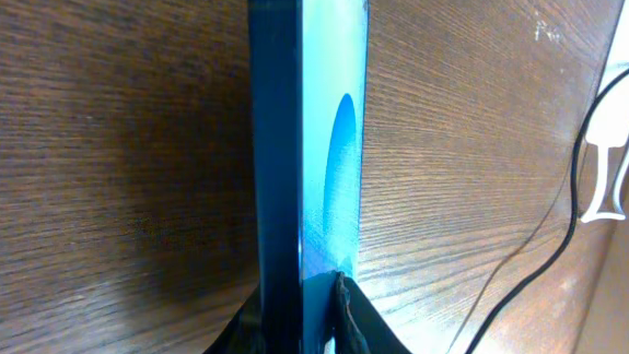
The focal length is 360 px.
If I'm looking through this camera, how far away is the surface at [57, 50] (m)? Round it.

0.07

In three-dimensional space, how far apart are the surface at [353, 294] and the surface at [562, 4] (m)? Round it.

0.26

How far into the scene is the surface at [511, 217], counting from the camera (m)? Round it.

0.27

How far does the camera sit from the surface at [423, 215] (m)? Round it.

0.18

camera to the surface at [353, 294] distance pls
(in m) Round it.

0.08

